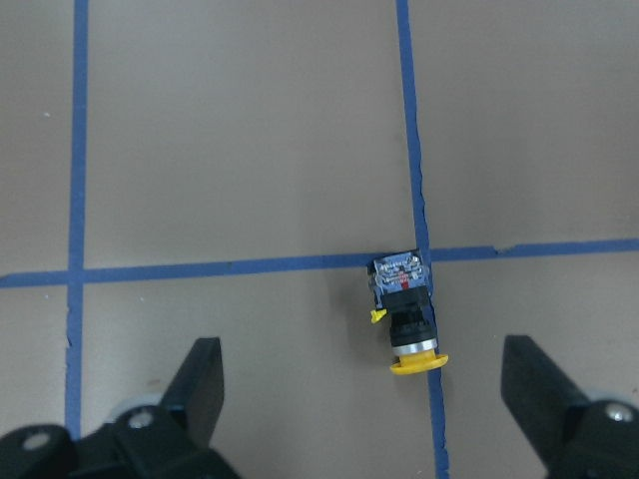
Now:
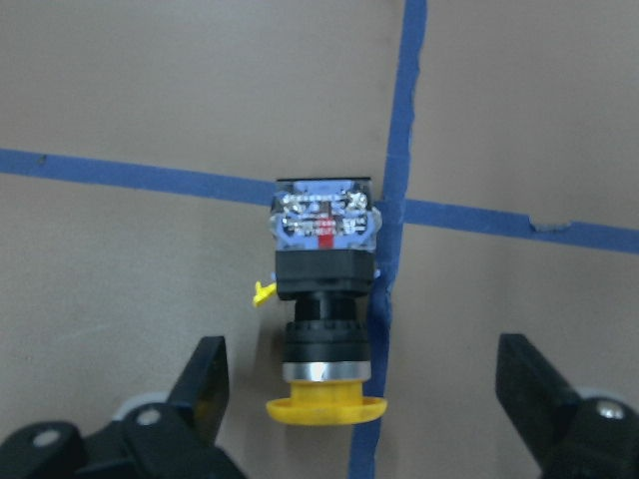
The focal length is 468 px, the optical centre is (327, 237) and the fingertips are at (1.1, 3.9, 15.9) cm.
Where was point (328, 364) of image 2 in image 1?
[417, 343]
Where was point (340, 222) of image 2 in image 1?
[410, 274]
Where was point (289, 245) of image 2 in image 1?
[387, 291]
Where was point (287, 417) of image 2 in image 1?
[400, 372]
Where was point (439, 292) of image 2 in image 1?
[456, 295]
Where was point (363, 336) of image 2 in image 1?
[431, 327]
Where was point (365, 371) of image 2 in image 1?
[434, 343]
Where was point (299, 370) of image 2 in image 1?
[402, 349]
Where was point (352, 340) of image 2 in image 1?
[428, 330]
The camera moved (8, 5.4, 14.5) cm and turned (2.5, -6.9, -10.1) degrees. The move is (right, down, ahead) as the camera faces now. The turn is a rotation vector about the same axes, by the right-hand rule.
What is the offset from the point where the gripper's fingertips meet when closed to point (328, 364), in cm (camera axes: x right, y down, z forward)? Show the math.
Match in image 1: (417, 343)
Lens distortion: small
Without the rotation = (417, 343) rotated by (-2.5, 6.9, 10.1) degrees = (455, 388)
Parallax in x = 455 − 328 = 127 px
Pixels from centre = 455 − 327 = 128 px
Depth = (focal length × move right − pixels from centre × move ahead) / parallax = (468 × 8 − 128 × 14.5) / 127 = (3744 − 1856) / 127 = 1888 / 127 = 14.9 cm
Right of the camera = (x − centre x) × depth / focal length = (328 − 327) × 14.9 / 468 = 0.0 cm
Down from the camera = (y − centre y) × depth / focal length = (364 − 237) × 14.9 / 468 = 4.0 cm
Offset = (right, down, depth) − fingertips = (0.0, 4.0, 14.9) − (1.1, 3.9, 15.9) = (-1.1, 0.1, -1.0) cm
Between the fingers? yes
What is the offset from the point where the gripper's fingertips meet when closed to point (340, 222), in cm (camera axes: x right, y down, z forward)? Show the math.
Match in image 1: (410, 274)
Lens distortion: small
Without the rotation = (410, 274) rotated by (-2.5, 6.9, 10.1) degrees = (460, 315)
Parallax in x = 460 − 340 = 120 px
Pixels from centre = 460 − 327 = 133 px
Depth = (focal length × move right − pixels from centre × move ahead) / parallax = (468 × 8 − 133 × 14.5) / 120 = (3744 − 1928.5) / 120 = 1815.5 / 120 = 15.1 cm
Right of the camera = (x − centre x) × depth / focal length = (340 − 327) × 15.1 / 468 = 0.4 cm
Down from the camera = (y − centre y) × depth / focal length = (222 − 237) × 15.1 / 468 = -0.5 cm
Offset = (right, down, depth) − fingertips = (0.4, -0.5, 15.1) − (1.1, 3.9, 15.9) = (-0.7, -4.4, -0.8) cm
Between the fingers? no
